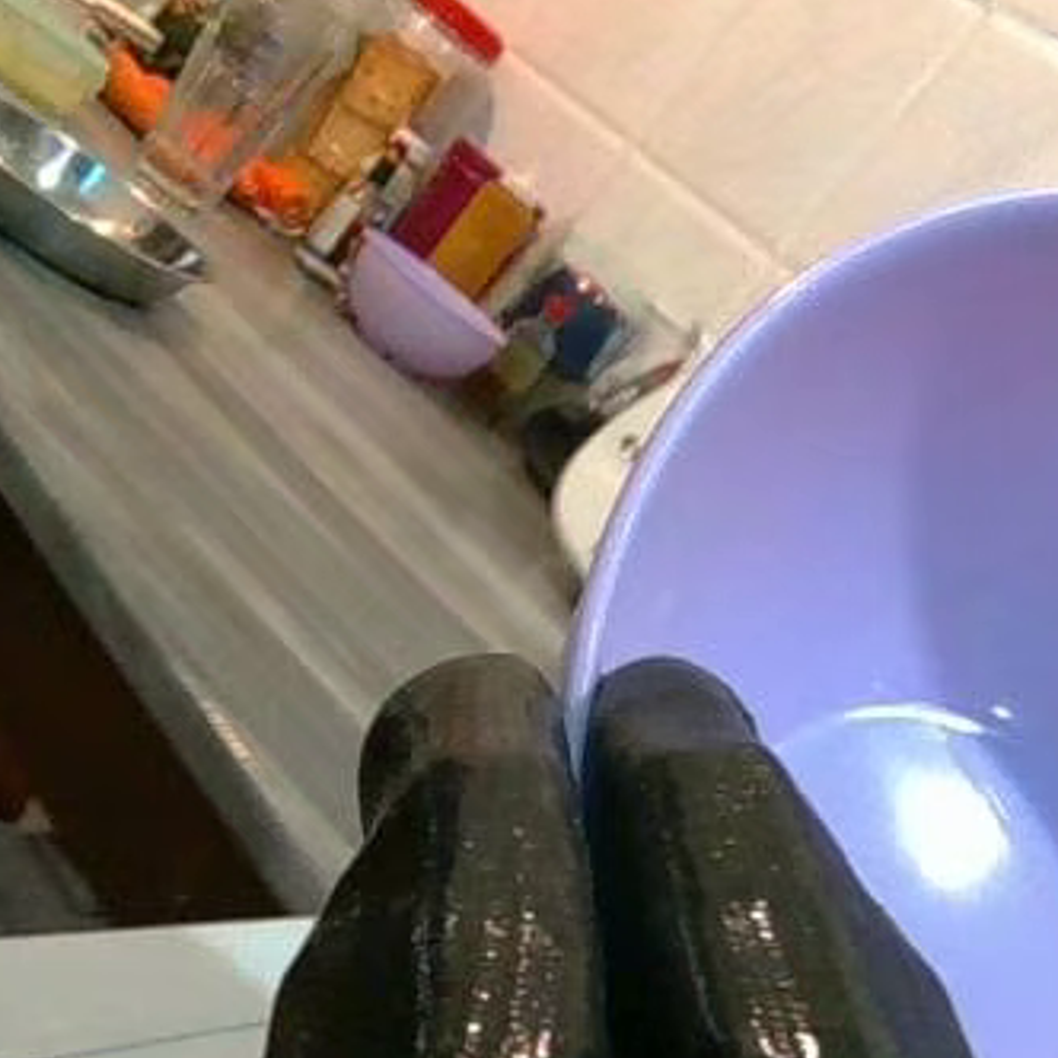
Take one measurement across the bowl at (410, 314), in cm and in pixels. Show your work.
Real size ≈ 12.1 cm
Opposite edges: (353, 265), (474, 368)
Size in the image = √((474 - 353)² + (368 - 265)²) = 159 px
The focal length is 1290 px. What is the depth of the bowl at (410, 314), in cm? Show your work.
Depth = focal length · real size / size in the image = 1290 · 12.1 / 159 = 98.2 cm
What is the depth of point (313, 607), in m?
0.467
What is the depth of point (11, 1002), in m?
0.220
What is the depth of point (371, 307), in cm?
98.2
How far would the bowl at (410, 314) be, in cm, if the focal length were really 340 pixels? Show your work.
Depth = focal length · real size / size in the image = 340 · 12.1 / 159 = 25.9 cm
